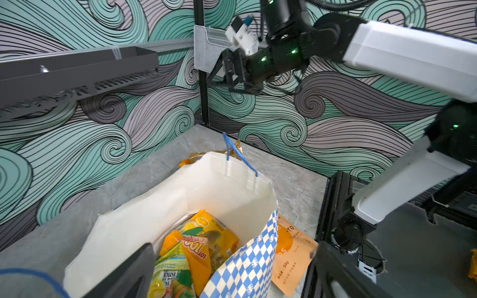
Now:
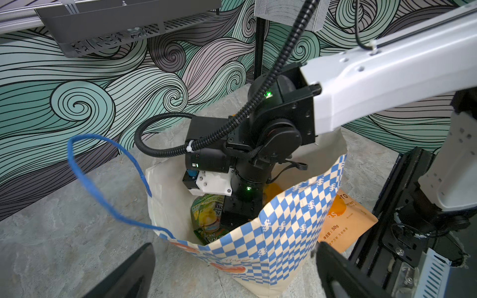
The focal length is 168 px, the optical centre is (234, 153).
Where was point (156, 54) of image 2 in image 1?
[89, 108]
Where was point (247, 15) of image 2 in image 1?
[189, 67]
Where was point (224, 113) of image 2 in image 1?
[173, 158]
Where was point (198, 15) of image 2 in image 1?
[135, 74]
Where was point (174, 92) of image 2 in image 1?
[114, 142]
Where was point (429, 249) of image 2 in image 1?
[360, 262]
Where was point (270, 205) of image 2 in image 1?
[210, 282]
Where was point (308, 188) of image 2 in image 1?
[249, 248]
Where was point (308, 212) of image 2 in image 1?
[252, 271]
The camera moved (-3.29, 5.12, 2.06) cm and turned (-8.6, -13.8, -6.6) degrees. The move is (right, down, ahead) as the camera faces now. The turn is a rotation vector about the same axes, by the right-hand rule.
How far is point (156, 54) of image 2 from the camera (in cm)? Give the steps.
Same point in image 1: (89, 108)
Lens distortion: small, but non-square pixels can throw off triangulation
Estimated depth ≈ 56.7 cm
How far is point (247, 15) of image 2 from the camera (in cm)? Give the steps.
Same point in image 1: (189, 67)
Lens distortion: small, but non-square pixels can throw off triangulation
Estimated depth ≈ 72.8 cm
